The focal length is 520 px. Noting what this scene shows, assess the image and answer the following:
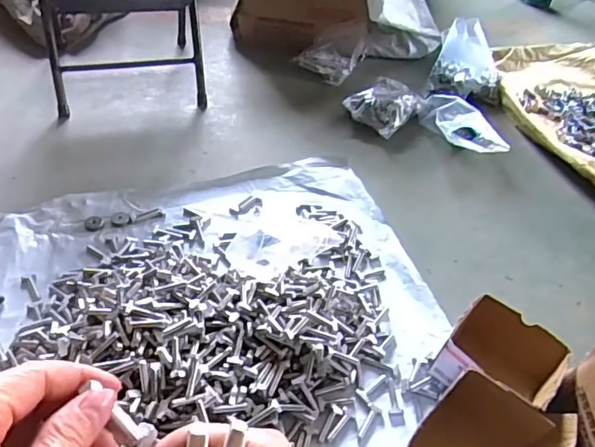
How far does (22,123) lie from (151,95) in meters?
0.285

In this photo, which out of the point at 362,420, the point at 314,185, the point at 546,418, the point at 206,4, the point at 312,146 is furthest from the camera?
the point at 206,4

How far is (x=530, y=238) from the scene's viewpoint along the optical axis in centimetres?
101.9

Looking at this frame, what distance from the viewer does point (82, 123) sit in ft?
3.729

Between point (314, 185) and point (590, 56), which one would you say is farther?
point (590, 56)

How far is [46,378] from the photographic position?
21.7 cm

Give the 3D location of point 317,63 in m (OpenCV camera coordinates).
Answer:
(0.052, -0.422, 1.372)

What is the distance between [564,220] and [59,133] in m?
1.063

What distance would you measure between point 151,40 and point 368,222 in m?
0.833

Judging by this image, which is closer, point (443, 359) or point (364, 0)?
point (443, 359)

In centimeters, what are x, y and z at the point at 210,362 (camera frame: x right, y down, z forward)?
(-11.7, 18.8, 70.2)

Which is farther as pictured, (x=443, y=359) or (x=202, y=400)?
(x=443, y=359)

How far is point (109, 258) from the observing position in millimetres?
863

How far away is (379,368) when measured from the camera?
0.779m

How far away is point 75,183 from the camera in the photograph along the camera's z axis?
1.006 m

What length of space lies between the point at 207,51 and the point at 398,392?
1024 millimetres

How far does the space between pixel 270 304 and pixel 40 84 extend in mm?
834

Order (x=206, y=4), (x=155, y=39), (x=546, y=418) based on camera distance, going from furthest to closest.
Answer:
(x=206, y=4)
(x=155, y=39)
(x=546, y=418)

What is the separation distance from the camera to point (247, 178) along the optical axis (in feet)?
3.459

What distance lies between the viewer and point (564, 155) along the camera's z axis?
114.8cm

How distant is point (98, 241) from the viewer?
2.965 ft

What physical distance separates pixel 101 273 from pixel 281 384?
334 millimetres

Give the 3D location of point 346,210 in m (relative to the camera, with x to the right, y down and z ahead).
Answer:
(0.095, -0.024, 1.011)
